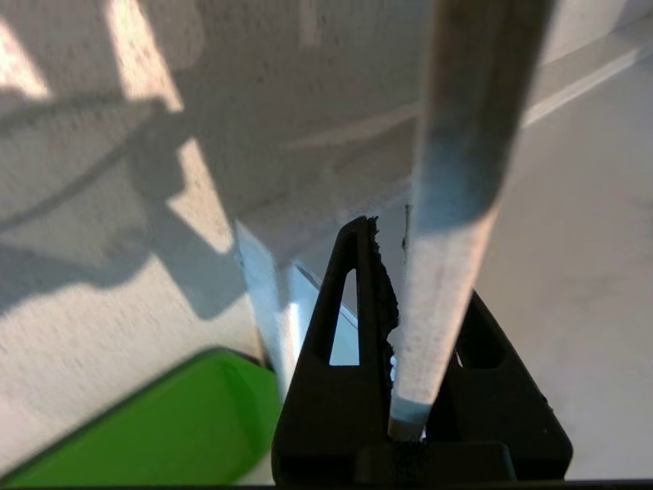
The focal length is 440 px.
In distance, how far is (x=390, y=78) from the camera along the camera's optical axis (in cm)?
29.9

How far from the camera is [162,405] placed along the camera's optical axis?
0.35 metres

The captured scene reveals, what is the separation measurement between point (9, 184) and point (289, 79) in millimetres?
145

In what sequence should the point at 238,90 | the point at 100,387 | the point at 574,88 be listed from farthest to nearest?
the point at 574,88, the point at 100,387, the point at 238,90

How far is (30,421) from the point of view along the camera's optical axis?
0.29m

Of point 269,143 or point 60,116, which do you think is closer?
point 60,116

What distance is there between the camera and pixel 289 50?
23.8 cm

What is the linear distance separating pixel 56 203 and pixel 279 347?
7.80 inches

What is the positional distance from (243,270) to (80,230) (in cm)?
12.6

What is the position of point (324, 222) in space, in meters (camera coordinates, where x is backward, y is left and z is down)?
(-0.290, 0.001, -0.015)

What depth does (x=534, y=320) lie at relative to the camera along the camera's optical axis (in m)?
0.26

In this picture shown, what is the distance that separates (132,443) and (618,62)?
0.57 meters

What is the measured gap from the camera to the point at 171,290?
0.992 feet

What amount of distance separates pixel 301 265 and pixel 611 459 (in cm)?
19.9

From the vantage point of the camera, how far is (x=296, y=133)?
0.917 ft

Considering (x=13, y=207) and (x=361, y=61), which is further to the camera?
(x=361, y=61)

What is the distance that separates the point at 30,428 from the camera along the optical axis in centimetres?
29.4

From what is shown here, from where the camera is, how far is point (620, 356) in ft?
0.79

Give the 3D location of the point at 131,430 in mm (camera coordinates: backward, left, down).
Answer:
(-339, 148, 141)

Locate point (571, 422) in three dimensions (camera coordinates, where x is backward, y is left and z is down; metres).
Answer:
(-0.217, -0.125, 0.091)

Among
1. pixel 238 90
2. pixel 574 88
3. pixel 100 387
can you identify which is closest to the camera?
pixel 238 90

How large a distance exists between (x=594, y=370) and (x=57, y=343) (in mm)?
310

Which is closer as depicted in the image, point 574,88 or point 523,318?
point 523,318
